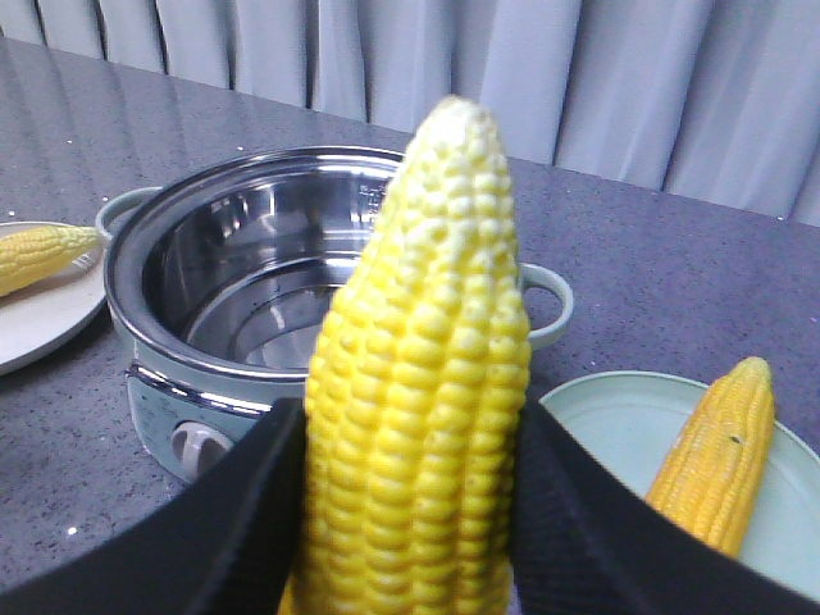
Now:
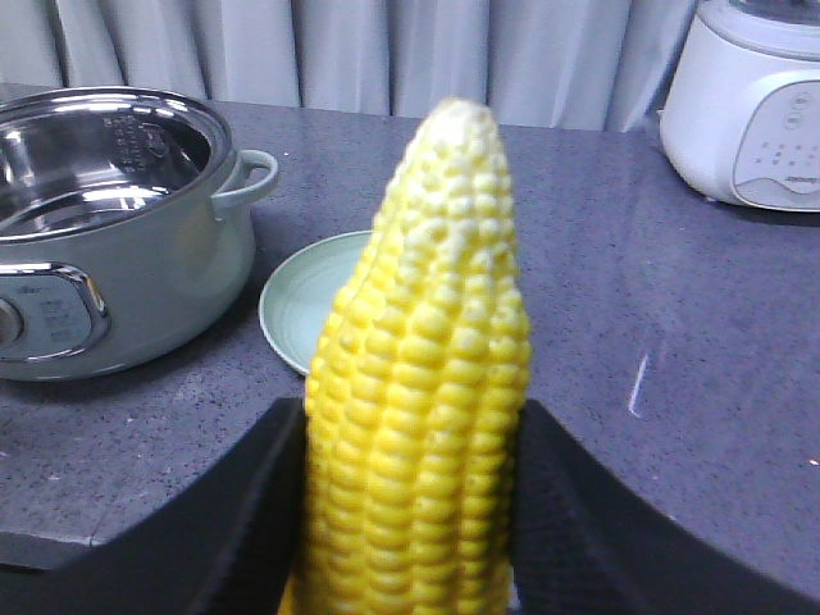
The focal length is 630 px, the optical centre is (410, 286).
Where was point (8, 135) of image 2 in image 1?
[258, 187]
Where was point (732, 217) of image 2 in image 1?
out of view
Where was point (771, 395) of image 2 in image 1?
out of view
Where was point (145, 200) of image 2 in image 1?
hidden
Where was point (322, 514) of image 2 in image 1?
moved
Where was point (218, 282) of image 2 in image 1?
hidden
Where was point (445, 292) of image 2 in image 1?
moved
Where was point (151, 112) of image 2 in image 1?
hidden
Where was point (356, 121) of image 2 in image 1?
[634, 197]
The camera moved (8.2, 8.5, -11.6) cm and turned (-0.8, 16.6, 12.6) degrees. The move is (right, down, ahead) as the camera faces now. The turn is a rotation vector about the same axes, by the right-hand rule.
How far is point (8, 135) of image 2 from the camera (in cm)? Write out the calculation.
Same point in image 1: (258, 187)
Lens distortion: small
Without the rotation = (258, 187) rotated by (0.8, -16.6, -12.6) degrees = (22, 227)
Disparity in y = 227 - 135 = 92 px
Pixels from centre = 227 - 286 = -59 px
Depth = (focal length * move down - pixels from centre * move ahead) / disparity = (630 * 8.5 - (-59) * (-11.6)) / 92 = (5355 - 684.4) / 92 = 4670.6 / 92 = 50.8 cm
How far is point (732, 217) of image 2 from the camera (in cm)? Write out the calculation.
Same point in image 1: out of view, so can't triangulate
Depth by eye ~ 65.4 cm
